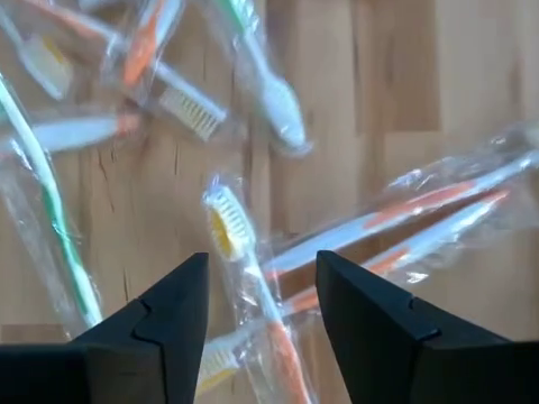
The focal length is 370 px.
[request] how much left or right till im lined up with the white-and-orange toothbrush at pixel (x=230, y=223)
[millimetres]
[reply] left 12 millimetres
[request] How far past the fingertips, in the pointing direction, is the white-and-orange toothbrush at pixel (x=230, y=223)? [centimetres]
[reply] 4.8 centimetres
